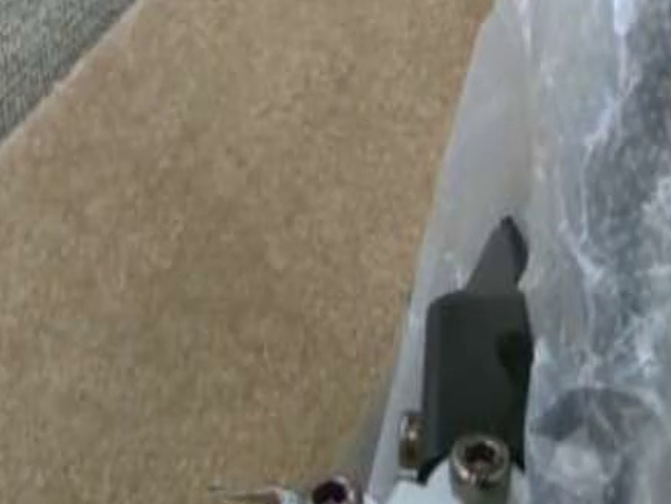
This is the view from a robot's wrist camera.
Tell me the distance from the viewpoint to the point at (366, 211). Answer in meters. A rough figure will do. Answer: around 0.47 metres
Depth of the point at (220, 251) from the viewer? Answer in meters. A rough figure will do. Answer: around 0.45 metres
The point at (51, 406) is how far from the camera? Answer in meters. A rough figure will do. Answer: around 0.40 metres
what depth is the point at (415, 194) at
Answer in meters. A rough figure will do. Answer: around 0.48 metres
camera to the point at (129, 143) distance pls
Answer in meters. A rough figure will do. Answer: around 0.48 metres
